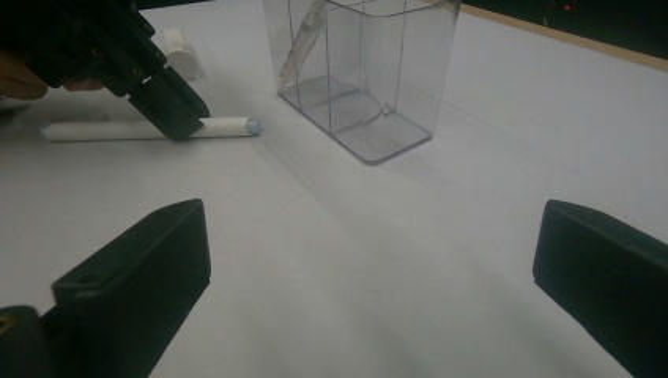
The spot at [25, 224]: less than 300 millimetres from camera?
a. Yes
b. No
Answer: a
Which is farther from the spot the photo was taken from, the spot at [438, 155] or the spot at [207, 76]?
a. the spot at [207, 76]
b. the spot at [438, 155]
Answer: a
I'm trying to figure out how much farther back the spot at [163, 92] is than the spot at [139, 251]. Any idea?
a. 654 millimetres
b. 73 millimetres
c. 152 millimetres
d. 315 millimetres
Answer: c
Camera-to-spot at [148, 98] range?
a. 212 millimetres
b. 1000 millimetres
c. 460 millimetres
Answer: a
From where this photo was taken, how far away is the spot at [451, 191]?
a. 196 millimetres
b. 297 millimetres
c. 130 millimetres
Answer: a
